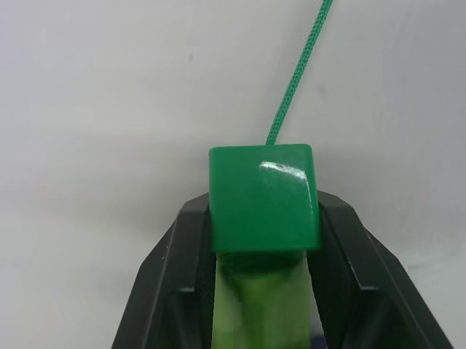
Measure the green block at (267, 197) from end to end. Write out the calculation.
Real size ≈ 2.8 cm
Endpoints: (209, 200), (317, 196)
Size in pixels = √((317 - 209)² + (200 - 196)²) = 108 px
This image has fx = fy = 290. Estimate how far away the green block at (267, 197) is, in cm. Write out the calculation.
Depth = focal length × real size / size in pixels = 290 × 2.8 / 108 = 7.5 cm
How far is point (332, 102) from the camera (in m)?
0.11
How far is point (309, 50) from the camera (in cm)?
10.7
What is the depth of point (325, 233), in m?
0.07
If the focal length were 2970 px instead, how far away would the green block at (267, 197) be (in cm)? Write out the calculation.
Depth = focal length × real size / size in pixels = 2970 × 2.8 / 108 = 77.0 cm
